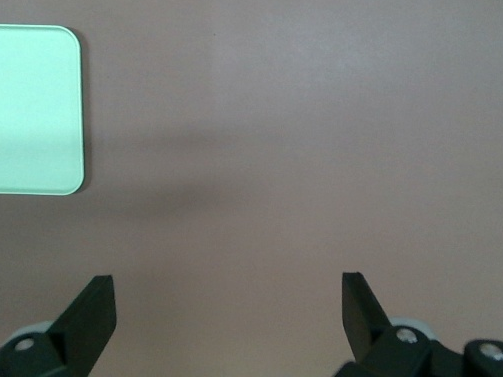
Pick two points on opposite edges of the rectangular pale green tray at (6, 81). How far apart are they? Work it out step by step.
Physical size ≈ 26.6 cm
Edge pixels: (8, 25), (8, 192)
Size in pixels = 192 − 25 = 167 px
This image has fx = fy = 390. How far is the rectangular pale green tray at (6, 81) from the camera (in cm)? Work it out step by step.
Depth = focal length × physical size / size in pixels = 390 × 26.6 / 167 = 62.1 cm
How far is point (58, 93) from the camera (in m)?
0.604
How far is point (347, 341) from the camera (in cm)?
66.2
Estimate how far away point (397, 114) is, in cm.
60.9
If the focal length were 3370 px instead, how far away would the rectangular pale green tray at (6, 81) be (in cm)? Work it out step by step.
Depth = focal length × physical size / size in pixels = 3370 × 26.6 / 167 = 536.8 cm
